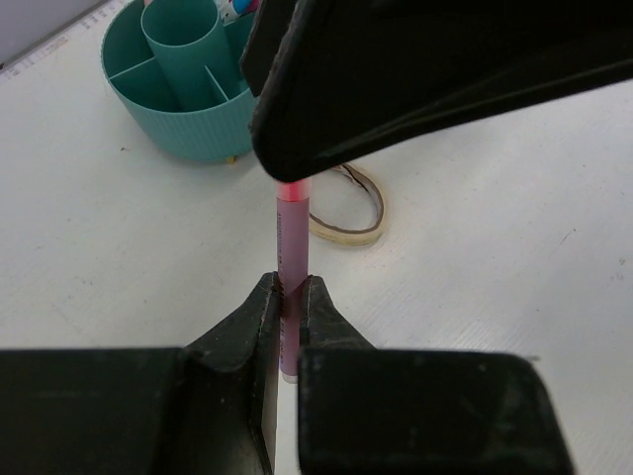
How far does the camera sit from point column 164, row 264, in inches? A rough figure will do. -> About 14 inches.
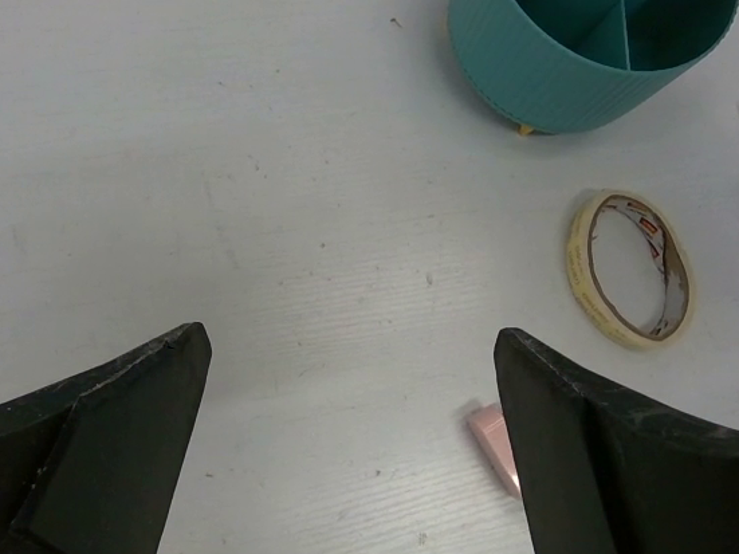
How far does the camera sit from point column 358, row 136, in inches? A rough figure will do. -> About 13 inches.
